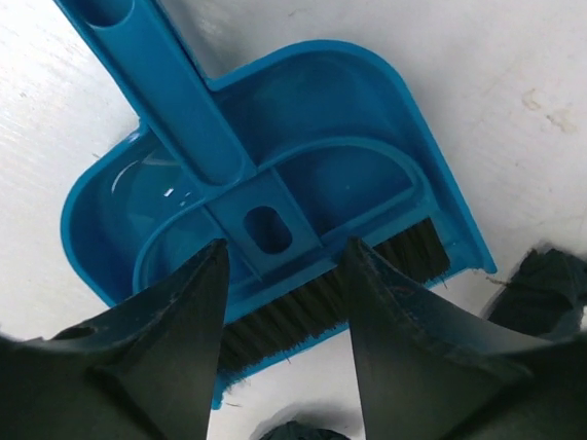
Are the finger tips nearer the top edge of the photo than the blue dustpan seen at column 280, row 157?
No.
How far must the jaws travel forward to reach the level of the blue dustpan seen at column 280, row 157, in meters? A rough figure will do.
0.01 meters.
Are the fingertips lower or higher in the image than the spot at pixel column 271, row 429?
Higher.
